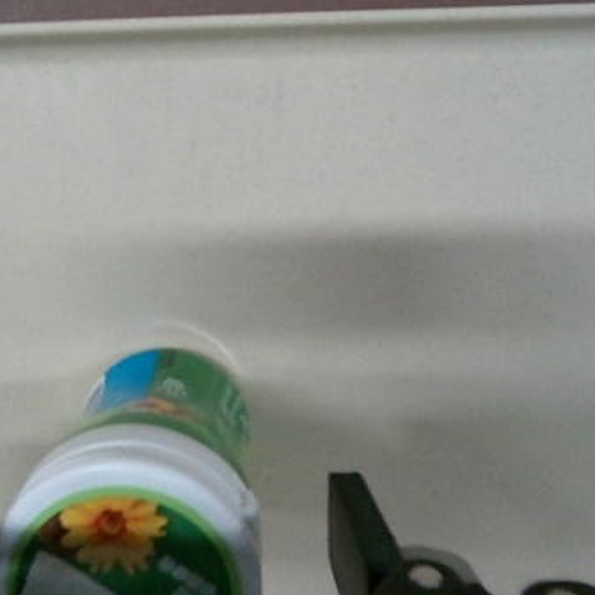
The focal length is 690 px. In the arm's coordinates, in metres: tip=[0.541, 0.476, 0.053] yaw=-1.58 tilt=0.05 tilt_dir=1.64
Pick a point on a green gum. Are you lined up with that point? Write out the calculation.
Green gum: pixel (139, 546)
Spot straight below the gripper: (162, 488)
Error right in the picture ≈ -0.001 m
Error up in the picture ≈ 0.001 m
Picture right, in the arm's axes = (cos(yaw), sin(yaw)) = (cos(-1.58), sin(-1.58)) = (-0.009, -1.000)
Picture up, in the arm's axes = (-sin(yaw), cos(yaw)) = (1.000, -0.009)
Move = error right × picture right + error up × picture up = -0.001 × (-0.009, -1.000) + 0.001 × (1.000, -0.009) = (0.001, 0.001) m
Goal = tip + move = (0.541, 0.476) + (0.001, 0.001) = (0.542, 0.477) m
Distance to move = √(0.001² + 0.001²) = 0.001 m
Lined up (within 0.02 m)? 0.001 < 0.02, so yes
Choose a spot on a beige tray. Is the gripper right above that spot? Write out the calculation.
Beige tray: pixel (482, 182)
Spot straight below the gripper: (162, 488)
Error right in the picture ≈ 0.089 m
Error up in the picture ≈ 0.066 m
Picture right, in the arm's axes = (cos(yaw), sin(yaw)) = (cos(-1.58), sin(-1.58)) = (-0.009, -1.000)
Picture up, in the arm's axes = (-sin(yaw), cos(yaw)) = (1.000, -0.009)
Move = error right × picture right + error up × picture up = 0.089 × (-0.009, -1.000) + 0.066 × (1.000, -0.009) = (0.065, -0.090) m
Goal = tip + move = (0.541, 0.476) + (0.065, -0.090) = (0.606, 0.386) m
Distance to move = √(0.065² + (-0.090)²) = 0.111 m
Lined up (within 0.02 m)? 0.111 ≥ 0.02, so no
